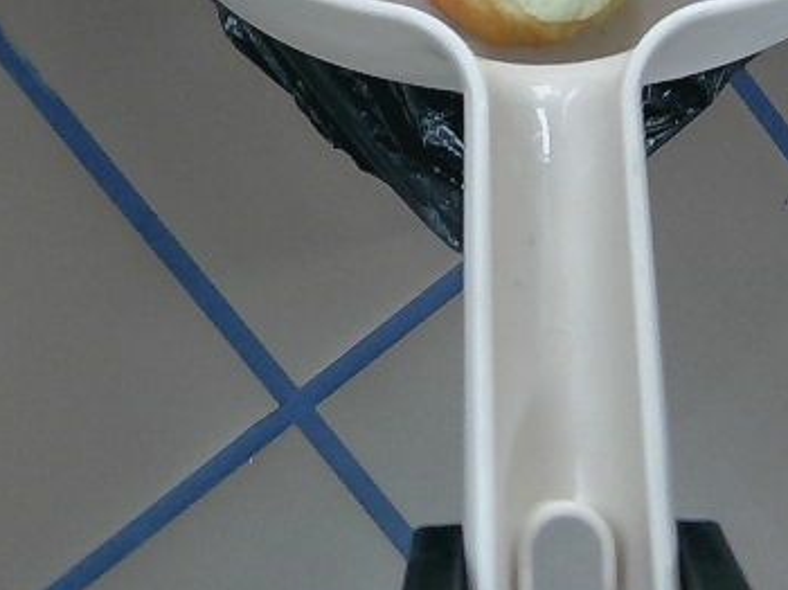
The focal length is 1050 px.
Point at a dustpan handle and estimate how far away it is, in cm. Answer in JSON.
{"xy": [563, 359], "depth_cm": 15.8}
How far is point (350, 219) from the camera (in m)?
0.439
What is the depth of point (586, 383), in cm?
15.6
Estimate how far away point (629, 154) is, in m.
0.158
